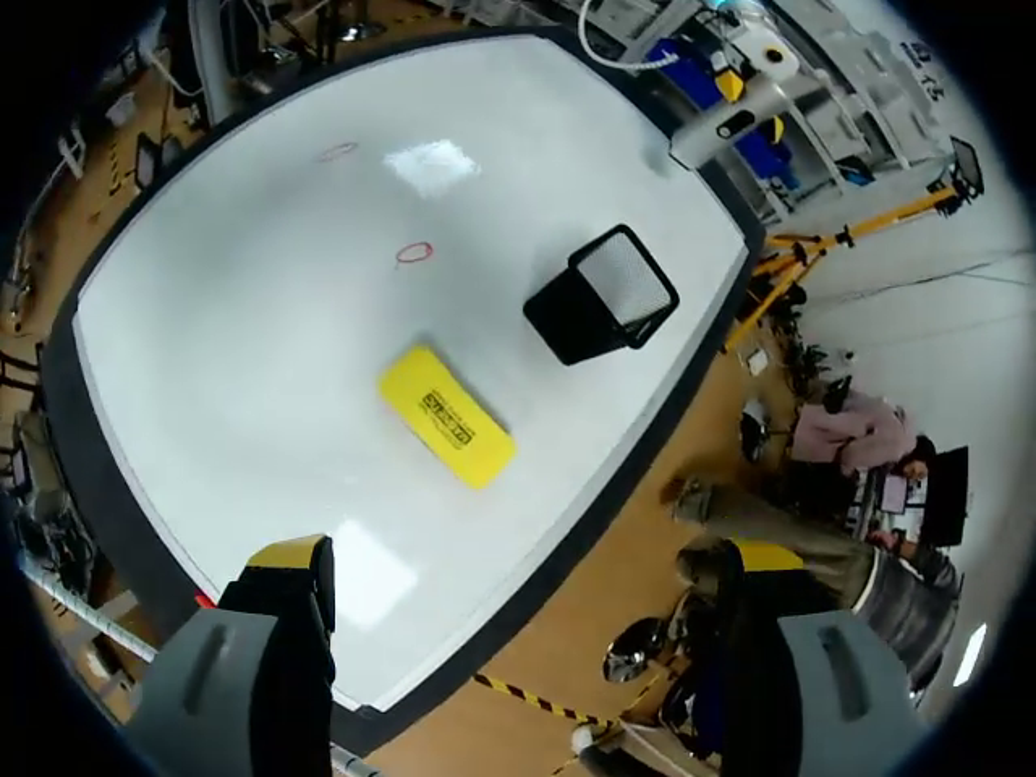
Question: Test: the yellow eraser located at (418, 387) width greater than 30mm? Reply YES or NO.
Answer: YES

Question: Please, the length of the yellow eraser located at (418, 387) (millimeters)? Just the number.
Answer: 110

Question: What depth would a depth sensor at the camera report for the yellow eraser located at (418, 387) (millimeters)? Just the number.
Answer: 238

